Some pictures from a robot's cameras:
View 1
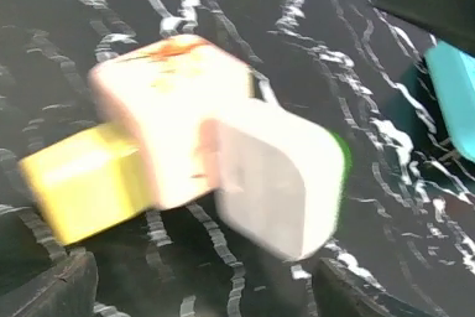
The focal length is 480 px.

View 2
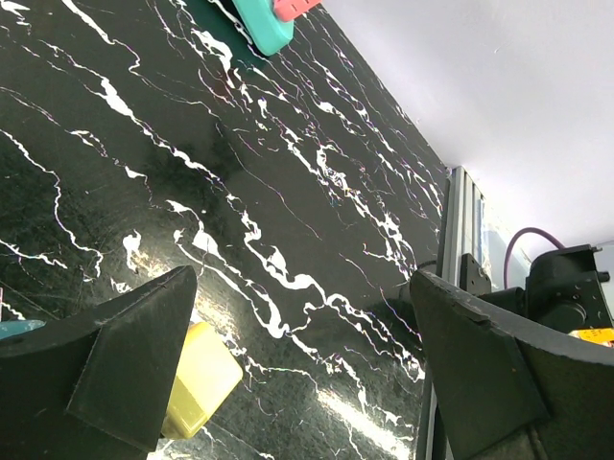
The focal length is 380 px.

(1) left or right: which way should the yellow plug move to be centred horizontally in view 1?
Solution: right
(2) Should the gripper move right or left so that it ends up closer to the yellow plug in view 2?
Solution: left
